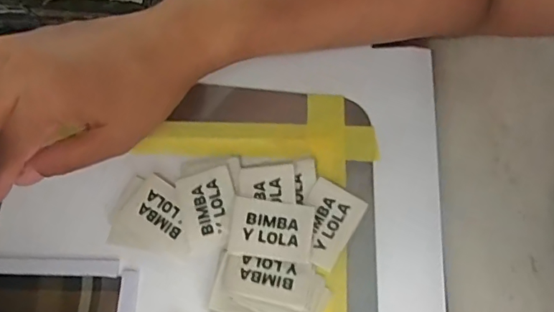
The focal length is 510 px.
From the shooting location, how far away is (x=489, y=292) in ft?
1.02

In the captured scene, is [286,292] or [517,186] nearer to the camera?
[286,292]

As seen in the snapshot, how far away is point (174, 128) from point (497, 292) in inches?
9.01

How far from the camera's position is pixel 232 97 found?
13.80 inches

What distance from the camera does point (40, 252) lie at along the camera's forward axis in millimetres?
314

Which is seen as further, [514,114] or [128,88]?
[514,114]

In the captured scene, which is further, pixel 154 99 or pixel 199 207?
pixel 199 207

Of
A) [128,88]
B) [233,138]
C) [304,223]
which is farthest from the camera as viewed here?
[233,138]

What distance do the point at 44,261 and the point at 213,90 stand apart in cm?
15.4

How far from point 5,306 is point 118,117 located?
0.460 ft

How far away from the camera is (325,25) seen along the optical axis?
31.2 cm

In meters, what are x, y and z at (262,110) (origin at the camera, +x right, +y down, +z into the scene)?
(-0.010, -0.031, 0.345)

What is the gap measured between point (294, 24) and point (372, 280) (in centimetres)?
16.0

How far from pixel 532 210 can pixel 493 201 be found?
0.03 meters

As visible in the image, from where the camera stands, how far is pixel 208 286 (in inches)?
11.84

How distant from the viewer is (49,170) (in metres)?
0.29

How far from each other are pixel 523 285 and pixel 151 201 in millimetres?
234

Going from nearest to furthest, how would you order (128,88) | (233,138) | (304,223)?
(128,88), (304,223), (233,138)

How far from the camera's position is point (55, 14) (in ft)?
1.16

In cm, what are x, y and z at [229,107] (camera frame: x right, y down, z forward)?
(-3.2, -3.3, 34.6)

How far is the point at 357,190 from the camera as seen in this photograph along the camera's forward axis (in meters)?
0.32

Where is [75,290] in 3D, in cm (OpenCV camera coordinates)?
(-12.1, 8.1, 30.5)

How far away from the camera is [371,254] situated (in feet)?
0.99
